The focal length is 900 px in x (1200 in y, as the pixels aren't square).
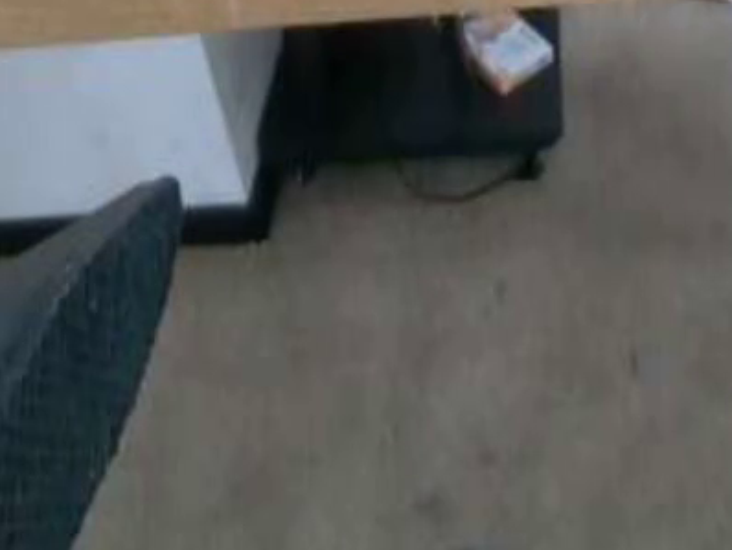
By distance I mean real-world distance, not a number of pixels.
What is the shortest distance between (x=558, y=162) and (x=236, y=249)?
17.41 inches

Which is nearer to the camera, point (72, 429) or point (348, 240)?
point (72, 429)

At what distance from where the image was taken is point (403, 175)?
1.24m

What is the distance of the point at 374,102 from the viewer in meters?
1.22

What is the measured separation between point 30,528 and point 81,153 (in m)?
1.15

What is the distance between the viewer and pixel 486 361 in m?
1.04

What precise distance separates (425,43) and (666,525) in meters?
0.62

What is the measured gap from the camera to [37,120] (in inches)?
45.50

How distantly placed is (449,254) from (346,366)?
17.4 centimetres

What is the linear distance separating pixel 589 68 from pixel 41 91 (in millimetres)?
745

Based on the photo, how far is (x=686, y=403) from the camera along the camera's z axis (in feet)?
3.13

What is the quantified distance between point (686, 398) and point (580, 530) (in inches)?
6.81

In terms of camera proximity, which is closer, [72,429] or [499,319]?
[72,429]

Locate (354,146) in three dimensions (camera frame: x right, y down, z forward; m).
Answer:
(-0.014, -0.128, 1.188)

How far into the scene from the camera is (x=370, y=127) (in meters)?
1.20

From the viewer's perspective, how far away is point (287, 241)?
120.7 centimetres

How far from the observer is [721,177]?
1.12 m

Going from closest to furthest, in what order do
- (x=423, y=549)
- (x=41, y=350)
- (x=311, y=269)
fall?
(x=41, y=350)
(x=423, y=549)
(x=311, y=269)

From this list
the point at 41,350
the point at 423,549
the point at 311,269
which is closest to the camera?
the point at 41,350

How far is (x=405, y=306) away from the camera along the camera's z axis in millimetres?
1108

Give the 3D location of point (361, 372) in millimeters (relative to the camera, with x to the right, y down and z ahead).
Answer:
(-3, 85, 1070)

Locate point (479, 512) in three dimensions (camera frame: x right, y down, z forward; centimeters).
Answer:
(11.9, 18.5, 94.1)
